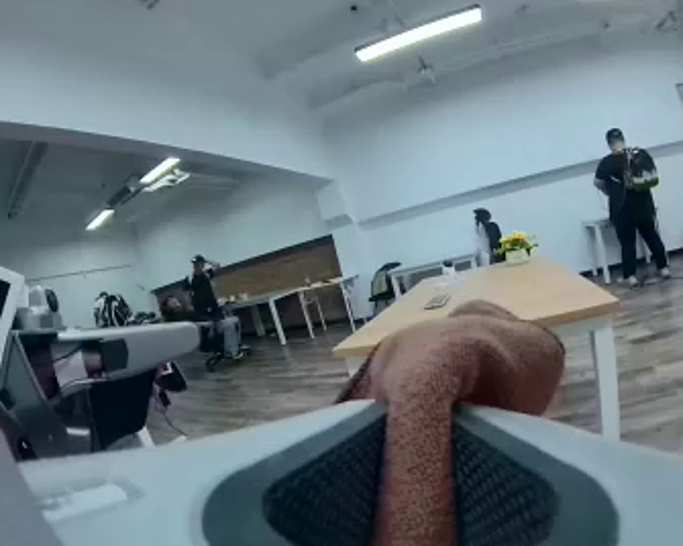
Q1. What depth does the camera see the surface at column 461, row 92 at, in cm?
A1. Approx. 330.9 centimeters.

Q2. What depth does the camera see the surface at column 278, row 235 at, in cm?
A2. Approx. 503.4 centimeters.

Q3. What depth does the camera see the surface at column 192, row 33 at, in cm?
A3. Approx. 231.2 centimeters.

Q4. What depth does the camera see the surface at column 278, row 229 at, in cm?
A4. Approx. 500.9 centimeters.

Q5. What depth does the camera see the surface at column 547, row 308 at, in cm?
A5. Approx. 69.3 centimeters.

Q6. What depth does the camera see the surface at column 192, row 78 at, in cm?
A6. Approx. 233.2 centimeters.

